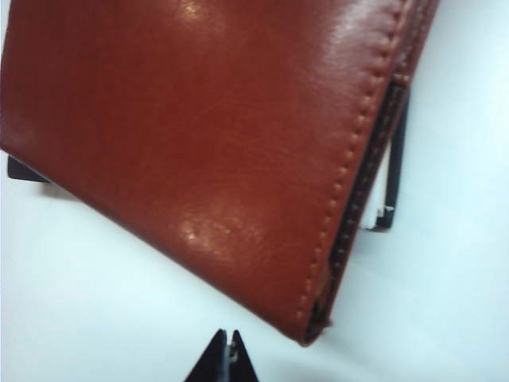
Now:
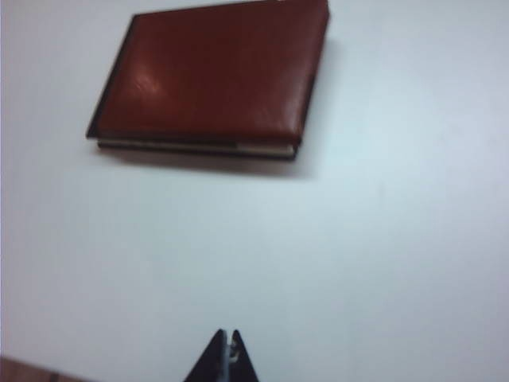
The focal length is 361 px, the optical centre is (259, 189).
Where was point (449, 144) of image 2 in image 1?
out of view
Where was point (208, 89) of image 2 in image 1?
[132, 80]
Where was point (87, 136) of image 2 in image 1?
[11, 177]
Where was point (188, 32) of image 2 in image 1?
out of view
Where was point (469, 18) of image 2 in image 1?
out of view
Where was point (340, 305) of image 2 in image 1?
out of view
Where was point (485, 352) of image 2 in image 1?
out of view
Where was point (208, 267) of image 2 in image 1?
out of view
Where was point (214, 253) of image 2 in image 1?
out of view
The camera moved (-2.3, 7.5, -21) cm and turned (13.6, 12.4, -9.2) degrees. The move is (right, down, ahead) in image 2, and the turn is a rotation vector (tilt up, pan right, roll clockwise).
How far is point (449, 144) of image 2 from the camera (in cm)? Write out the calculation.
In image 1: out of view, so can't triangulate
Estimated depth ≈ 29.0 cm
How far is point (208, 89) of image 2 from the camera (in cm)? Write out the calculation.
In image 1: (132, 80)
Lens distortion: small
Corrected for the turn = (132, 80) rotated by (-13.6, -12.4, 9.2) degrees = (59, 137)
Shift in x = 59 - 208 = -149 px
Pixels from centre = 59 - 259 = -200 px
Depth = (focal length * move right - pixels from centre * move ahead) / shift = (361 * (-2.3) - (-200) * (-21)) / (-149) = (-830.3 - 4200) / (-149) = -5030.3 / (-149) = 33.8 cm
